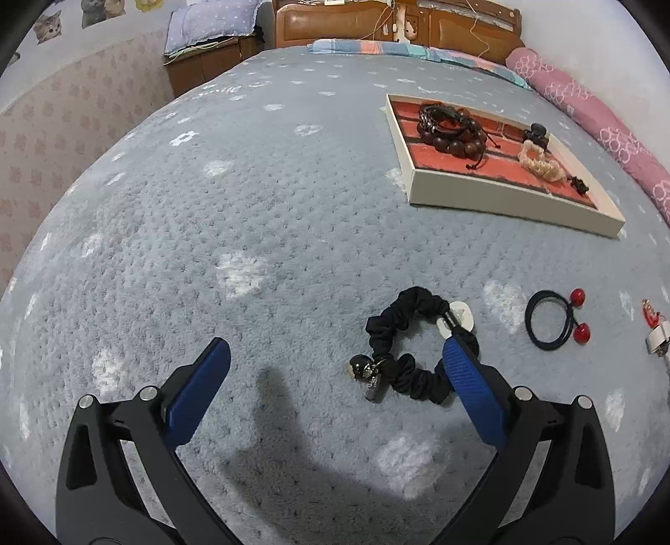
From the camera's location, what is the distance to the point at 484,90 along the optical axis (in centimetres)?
61.1

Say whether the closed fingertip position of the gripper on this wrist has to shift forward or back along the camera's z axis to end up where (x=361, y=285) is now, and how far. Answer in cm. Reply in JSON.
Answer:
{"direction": "forward", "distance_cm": 3.3}

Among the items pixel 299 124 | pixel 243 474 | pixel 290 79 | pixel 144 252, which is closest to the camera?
pixel 243 474

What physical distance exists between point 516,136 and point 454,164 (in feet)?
0.76

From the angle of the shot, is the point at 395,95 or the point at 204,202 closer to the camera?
the point at 204,202

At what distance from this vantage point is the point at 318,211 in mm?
204

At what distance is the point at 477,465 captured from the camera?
0.09m

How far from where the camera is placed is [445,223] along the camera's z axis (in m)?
0.20

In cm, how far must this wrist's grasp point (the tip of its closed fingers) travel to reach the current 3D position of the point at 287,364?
3.1

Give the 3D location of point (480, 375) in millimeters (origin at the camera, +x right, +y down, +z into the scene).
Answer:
(52, 39, 77)

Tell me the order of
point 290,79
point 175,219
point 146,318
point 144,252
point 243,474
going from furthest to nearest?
point 290,79 → point 175,219 → point 144,252 → point 146,318 → point 243,474

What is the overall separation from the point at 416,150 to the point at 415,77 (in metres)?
0.56

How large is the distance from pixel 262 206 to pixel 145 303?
12.3 centimetres

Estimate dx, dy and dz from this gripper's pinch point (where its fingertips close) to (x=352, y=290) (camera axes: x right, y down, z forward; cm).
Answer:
(1.1, -2.0, 3.1)

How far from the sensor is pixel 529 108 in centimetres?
56.2

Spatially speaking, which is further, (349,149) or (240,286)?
(349,149)

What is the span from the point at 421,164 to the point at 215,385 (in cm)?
26.7

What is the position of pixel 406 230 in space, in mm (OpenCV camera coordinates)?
(55, -28, 193)

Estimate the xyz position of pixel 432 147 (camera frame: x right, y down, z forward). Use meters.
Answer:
(0.119, -0.146, 0.277)

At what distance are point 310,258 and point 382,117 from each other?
28.8 cm

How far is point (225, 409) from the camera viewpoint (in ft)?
0.37

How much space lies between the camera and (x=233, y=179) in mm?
235

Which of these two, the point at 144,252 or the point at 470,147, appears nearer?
the point at 144,252

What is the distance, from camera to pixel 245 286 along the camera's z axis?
160mm

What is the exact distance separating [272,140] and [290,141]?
0.95 inches

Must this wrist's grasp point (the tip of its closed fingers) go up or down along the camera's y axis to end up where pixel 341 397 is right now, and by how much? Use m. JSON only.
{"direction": "down", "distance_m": 0.032}

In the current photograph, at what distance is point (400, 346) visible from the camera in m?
0.14
